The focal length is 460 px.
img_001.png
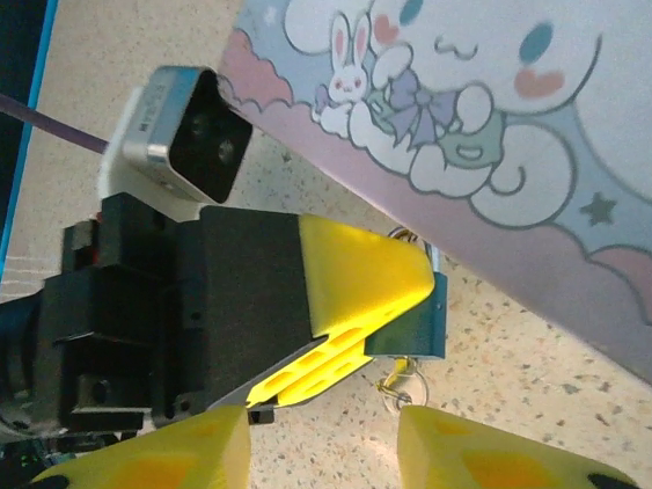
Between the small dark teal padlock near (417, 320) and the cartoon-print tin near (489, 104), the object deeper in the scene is the small dark teal padlock.
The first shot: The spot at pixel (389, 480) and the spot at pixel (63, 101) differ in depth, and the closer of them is the spot at pixel (389, 480).
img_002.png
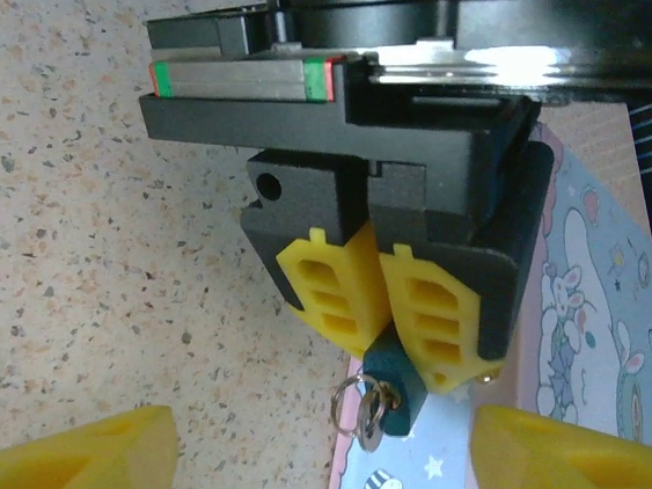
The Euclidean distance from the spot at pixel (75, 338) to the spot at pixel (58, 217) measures 4 cm.
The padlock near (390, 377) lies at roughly 11 cm from the camera.
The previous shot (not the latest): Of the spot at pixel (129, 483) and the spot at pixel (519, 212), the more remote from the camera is the spot at pixel (519, 212).
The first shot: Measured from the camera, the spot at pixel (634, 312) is 8 cm away.
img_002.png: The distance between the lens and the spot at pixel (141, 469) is 7 cm.
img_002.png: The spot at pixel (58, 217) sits 13 cm from the camera.
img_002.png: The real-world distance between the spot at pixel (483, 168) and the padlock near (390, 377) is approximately 7 cm.
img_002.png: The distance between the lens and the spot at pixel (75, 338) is 12 cm.
